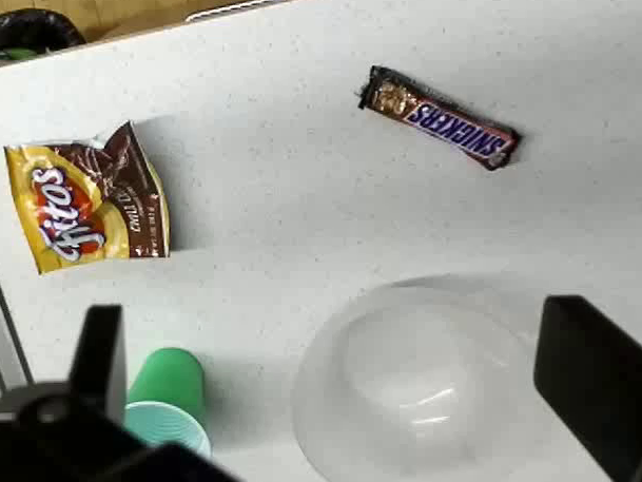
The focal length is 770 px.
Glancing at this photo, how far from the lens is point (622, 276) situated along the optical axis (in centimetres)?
70.2

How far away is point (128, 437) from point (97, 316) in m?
0.045

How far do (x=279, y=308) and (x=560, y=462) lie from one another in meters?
0.300

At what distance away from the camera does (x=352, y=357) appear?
72.0cm

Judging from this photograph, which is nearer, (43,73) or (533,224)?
(43,73)

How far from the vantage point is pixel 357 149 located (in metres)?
0.648

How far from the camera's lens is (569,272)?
2.291 feet

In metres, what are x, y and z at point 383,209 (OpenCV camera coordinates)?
(0.050, -0.026, 0.669)

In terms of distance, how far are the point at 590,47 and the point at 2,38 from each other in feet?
2.385

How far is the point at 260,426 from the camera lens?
2.446 feet

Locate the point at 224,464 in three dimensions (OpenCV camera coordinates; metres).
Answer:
(-0.096, 0.223, 0.761)

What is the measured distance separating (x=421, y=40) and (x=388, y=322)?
244mm

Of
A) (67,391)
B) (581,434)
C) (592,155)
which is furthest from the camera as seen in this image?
(592,155)

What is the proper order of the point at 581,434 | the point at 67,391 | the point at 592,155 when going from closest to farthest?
the point at 67,391, the point at 581,434, the point at 592,155

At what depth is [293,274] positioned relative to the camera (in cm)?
68.7

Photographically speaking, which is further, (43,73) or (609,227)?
(609,227)

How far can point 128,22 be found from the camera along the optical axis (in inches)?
55.45

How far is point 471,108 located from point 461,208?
8.4 centimetres

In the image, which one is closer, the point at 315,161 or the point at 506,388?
the point at 315,161

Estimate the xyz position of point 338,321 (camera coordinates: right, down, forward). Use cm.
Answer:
(1.4, 7.2, 70.4)

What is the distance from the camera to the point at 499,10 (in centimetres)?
61.5

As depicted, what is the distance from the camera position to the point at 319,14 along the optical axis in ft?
1.986

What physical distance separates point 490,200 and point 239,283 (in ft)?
0.725
